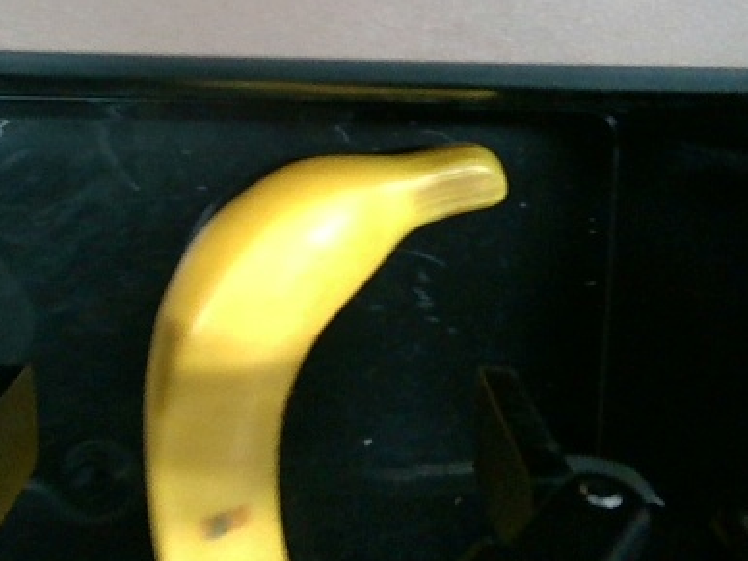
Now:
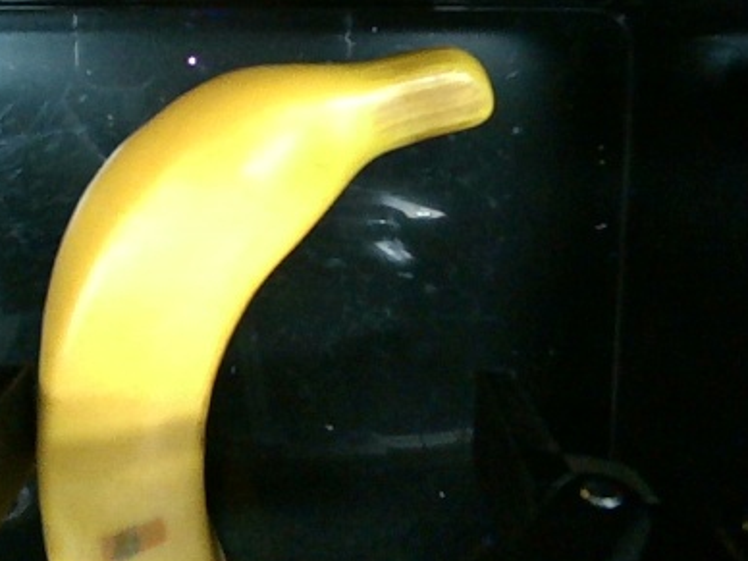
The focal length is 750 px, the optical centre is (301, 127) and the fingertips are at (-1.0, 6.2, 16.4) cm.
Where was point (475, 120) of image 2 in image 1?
[493, 202]
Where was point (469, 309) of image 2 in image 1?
[482, 347]
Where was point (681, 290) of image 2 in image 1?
[654, 337]
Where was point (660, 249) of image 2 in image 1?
[638, 304]
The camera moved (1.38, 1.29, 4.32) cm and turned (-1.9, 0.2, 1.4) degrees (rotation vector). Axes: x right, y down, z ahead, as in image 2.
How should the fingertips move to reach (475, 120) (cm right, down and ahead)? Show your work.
In image 1: (493, 202)
Lens distortion: small
Corrected for the turn = (493, 202) rotated by (1.9, -0.2, -1.4) degrees = (491, 172)
Parallax in y = 172 − 120 = 52 px
Pixels from centre = 172 − 127 = 45 px
Depth = (focal length × move down − pixels from centre × move ahead) ÷ parallax = (750 × 1.29 − 45 × 4.32) ÷ 52 = (967.5 − 194.4) ÷ 52 = 773.1 ÷ 52 = 14.9 cm
Right of the camera = (x − centre x) × depth ÷ focal length = (475 − 301) × 14.9 ÷ 750 = 3.5 cm
Down from the camera = (y − centre y) × depth ÷ focal length = (120 − 127) × 14.9 ÷ 750 = -0.1 cm
Offset = (right, down, depth) − fingertips = (3.5, -0.1, 14.9) − (-1.0, 6.2, 16.4) = (4.5, -6.3, -1.5) cm
Between the fingers? no
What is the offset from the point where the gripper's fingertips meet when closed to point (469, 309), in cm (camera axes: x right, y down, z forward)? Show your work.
In image 1: (482, 347)
Lens distortion: small
Corrected for the turn = (482, 347) rotated by (1.9, -0.2, -1.4) degrees = (483, 316)
Parallax in x = 483 − 469 = 14 px
Pixels from centre = 483 − 301 = 182 px
Depth = (focal length × move right − pixels from centre × move ahead) ÷ parallax = (750 × 1.38 − 182 × 4.32) ÷ 14 = (1035 − 786.24) ÷ 14 = 248.76 ÷ 14 = 17.8 cm
Right of the camera = (x − centre x) × depth ÷ focal length = (469 − 301) × 17.8 ÷ 750 = 4.0 cm
Down from the camera = (y − centre y) × depth ÷ focal length = (309 − 127) × 17.8 ÷ 750 = 4.3 cm
Offset = (right, down, depth) − fingertips = (4.0, 4.3, 17.8) − (-1.0, 6.2, 16.4) = (5.0, -1.9, 1.4) cm
Between the fingers? no
